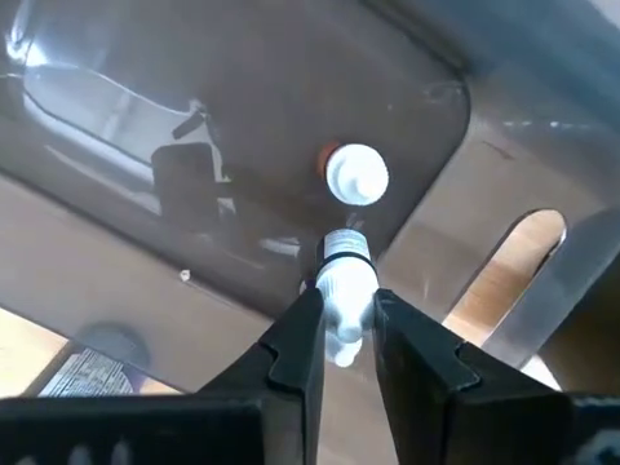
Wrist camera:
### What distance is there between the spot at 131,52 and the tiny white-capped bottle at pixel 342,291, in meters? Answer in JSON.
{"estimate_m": 0.109}

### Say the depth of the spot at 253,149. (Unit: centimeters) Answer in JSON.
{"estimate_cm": 15.3}

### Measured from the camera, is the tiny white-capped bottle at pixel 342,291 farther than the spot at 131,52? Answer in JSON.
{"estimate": false}

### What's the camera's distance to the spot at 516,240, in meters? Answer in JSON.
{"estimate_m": 0.173}

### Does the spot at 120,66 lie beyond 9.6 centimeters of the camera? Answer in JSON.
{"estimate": true}

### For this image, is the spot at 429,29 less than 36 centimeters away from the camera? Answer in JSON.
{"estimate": true}

